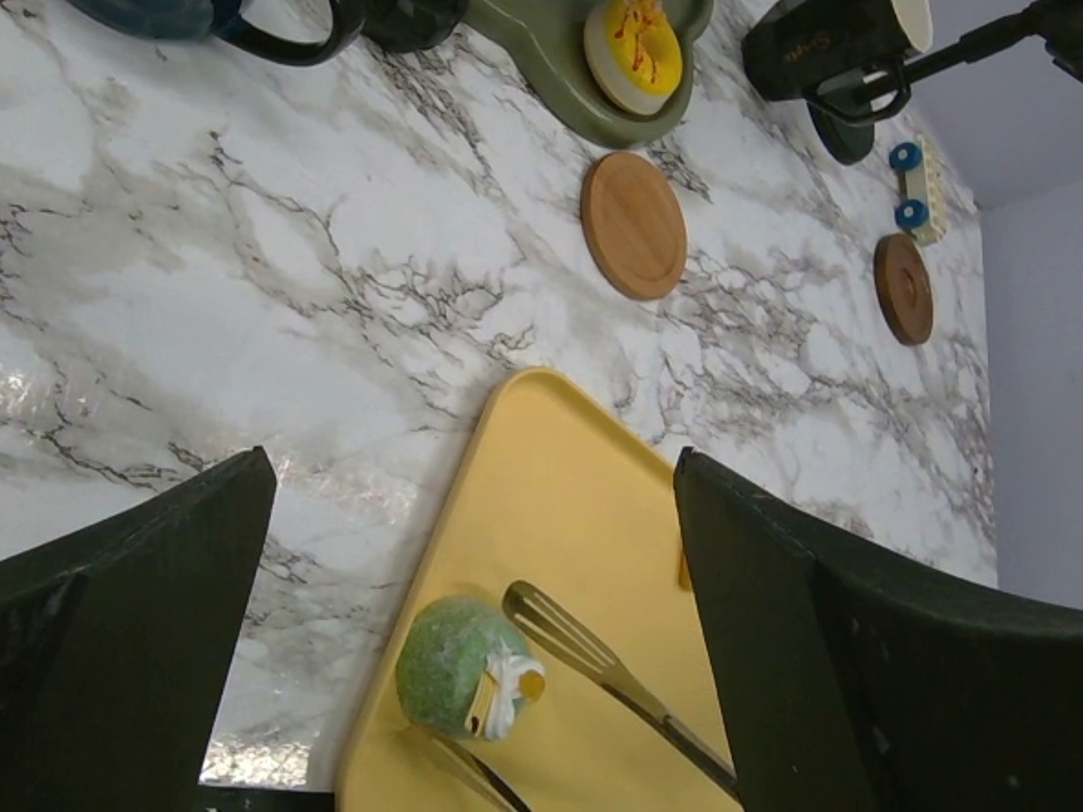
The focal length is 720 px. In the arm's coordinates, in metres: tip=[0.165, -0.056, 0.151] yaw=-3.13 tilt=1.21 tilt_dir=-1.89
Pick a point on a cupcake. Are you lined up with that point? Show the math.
Cupcake: pixel (456, 666)
Spot straight below the gripper: (227, 501)
Offset right in the image: about 0.082 m
Offset up in the image: about -0.061 m
Image right, in the arm's axes = (cos(yaw), sin(yaw)) = (cos(-3.13), sin(-3.13)) = (-1.000, -0.012)
Image up, in the arm's axes = (-sin(yaw), cos(yaw)) = (0.012, -1.000)
Move = offset right * image right + offset up * image up = 0.082 * (-1.000, -0.012) + (-0.061) * (0.012, -1.000) = (-0.083, 0.060) m
New position = tip + move = (0.165, -0.056) + (-0.083, 0.060) = (0.082, 0.004) m
Length of the move = sqrt((-0.083)^2 + 0.060^2) = 0.102 m
Lined up (within 0.02 m)? 0.102 >= 0.02, so no
